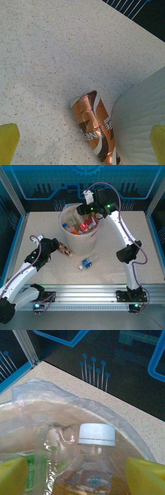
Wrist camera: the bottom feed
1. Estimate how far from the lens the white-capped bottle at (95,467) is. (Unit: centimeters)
around 11.2 centimeters
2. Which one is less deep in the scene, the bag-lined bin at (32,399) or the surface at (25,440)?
the bag-lined bin at (32,399)
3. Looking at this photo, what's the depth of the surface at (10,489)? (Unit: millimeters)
around 66 millimeters
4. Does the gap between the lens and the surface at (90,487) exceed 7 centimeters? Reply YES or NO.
YES
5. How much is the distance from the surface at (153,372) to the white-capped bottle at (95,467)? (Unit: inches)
around 12.6 inches
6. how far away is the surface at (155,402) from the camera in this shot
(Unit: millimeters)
around 407 millimeters
